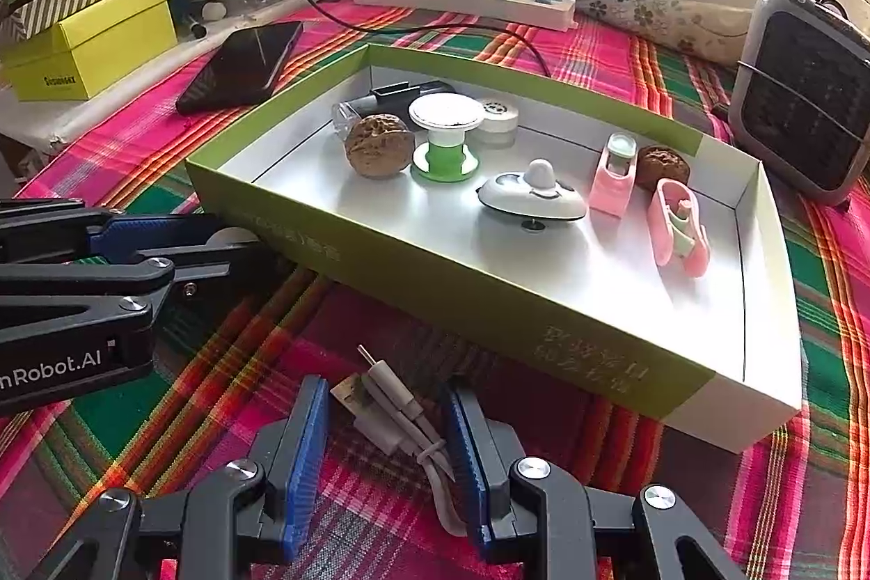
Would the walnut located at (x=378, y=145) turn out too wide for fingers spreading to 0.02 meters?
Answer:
Yes.
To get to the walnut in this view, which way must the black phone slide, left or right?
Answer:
right
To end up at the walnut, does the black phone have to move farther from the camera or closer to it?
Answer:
closer
